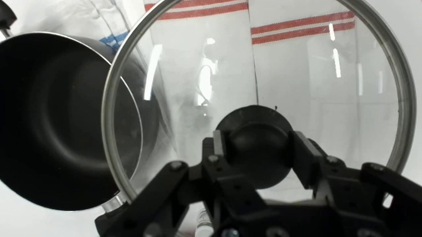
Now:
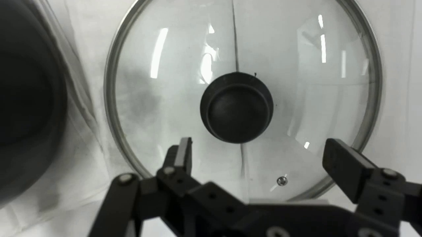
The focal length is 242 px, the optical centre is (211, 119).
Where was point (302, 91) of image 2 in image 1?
[296, 111]
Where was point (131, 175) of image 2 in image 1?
on the gripper
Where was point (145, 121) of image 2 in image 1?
[202, 131]
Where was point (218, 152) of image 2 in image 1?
hidden
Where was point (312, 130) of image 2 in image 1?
[303, 133]
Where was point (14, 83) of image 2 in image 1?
[145, 114]
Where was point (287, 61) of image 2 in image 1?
[287, 94]
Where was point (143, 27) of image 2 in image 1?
[202, 78]
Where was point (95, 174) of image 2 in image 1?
hidden
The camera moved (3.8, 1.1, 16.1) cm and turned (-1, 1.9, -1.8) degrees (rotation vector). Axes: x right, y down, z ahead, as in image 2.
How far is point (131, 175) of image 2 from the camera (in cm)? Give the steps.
Match in image 1: it moves with the camera, so can't triangulate
Depth by eye ≈ 10.8 cm
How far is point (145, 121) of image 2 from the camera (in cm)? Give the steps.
Match in image 1: (202, 131)
Lens distortion: small
With the camera's turn undone = (202, 131) rotated by (1, -1.9, 1.8) degrees = (194, 126)
Shift in x = 194 − 145 = 49 px
Pixels from centre = 194 − 211 = -17 px
Depth = (focal length × move right − pixels from centre × move ahead) / shift = (242 × 3.8 − (-17) × 16.1) / 49 = (919.6 − (-273.7)) / 49 = 1193.3 / 49 = 24.4 cm
